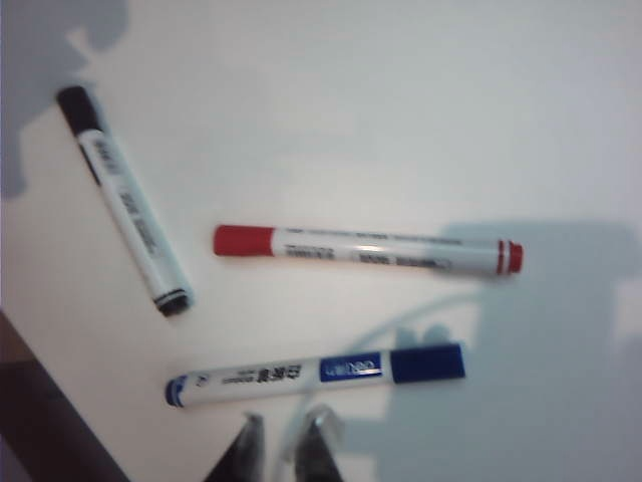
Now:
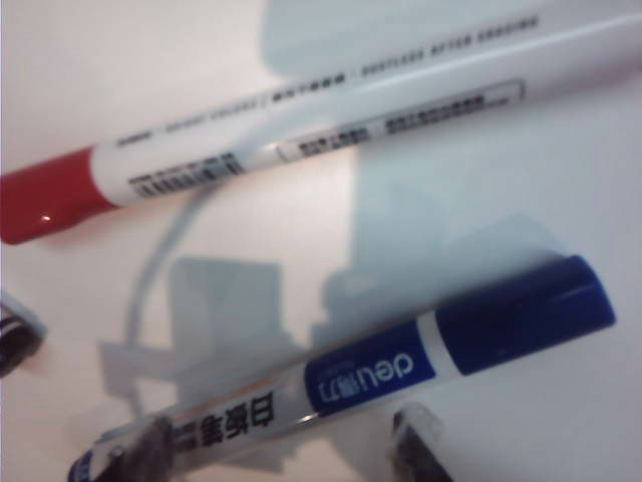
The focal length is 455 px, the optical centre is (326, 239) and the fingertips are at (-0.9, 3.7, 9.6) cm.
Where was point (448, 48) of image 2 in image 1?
[426, 240]
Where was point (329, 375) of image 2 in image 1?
[331, 363]
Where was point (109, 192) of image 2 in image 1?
[274, 248]
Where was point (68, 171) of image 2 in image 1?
[260, 233]
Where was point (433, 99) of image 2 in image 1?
[416, 257]
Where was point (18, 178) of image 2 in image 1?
[233, 229]
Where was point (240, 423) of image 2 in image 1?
[280, 374]
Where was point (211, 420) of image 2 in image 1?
[264, 370]
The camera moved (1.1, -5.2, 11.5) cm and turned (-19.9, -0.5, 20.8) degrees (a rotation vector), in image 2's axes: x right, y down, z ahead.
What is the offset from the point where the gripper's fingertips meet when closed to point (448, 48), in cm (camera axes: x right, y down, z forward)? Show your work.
Match in image 1: (426, 240)
Lens distortion: small
Corrected for the turn = (426, 240) rotated by (19.9, 0.5, -20.8) degrees = (401, 38)
Shift in x = 401 − 448 = -47 px
Pixels from centre = 401 − 326 = 75 px
Depth = (focal length × move right − pixels from centre × move ahead) / shift = (455 × 1.1 − 75 × 11.5) / (-47) = (500.5 − 862.5) / (-47) = -362 / (-47) = 7.7 cm
Right of the camera = (x − centre x) × depth / focal length = (448 − 326) × 7.7 / 455 = 2.1 cm
Down from the camera = (y − centre y) × depth / focal length = (48 − 239) × 7.7 / 455 = -3.2 cm
From the fingertips = (right, down, depth) − fingertips = (2.1, -3.2, 7.7) − (-0.9, 3.7, 9.6) = (3.0, -6.9, -1.9) cm
Between the fingers? no
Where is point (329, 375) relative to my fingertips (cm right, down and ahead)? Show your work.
Match in image 1: (331, 363)
Lens distortion: small
Corrected for the turn = (331, 363) rotated by (19.9, 0.5, -20.8) degrees = (349, 195)
Shift in y = 195 − 375 = -180 px
Pixels from centre = 195 − 239 = -44 px
Depth = (focal length × move down − pixels from centre × move ahead) / shift = (455 × (-5.2) − (-44) × 11.5) / (-180) = (-2366 − (-506)) / (-180) = -1860 / (-180) = 10.3 cm
Right of the camera = (x − centre x) × depth / focal length = (329 − 326) × 10.3 / 455 = 0.1 cm
Down from the camera = (y − centre y) × depth / focal length = (375 − 239) × 10.3 / 455 = 3.1 cm
From the fingertips = (right, down, depth) − fingertips = (0.1, 3.1, 10.3) − (-0.9, 3.7, 9.6) = (1.0, -0.6, 0.7) cm
Between the fingers? maybe
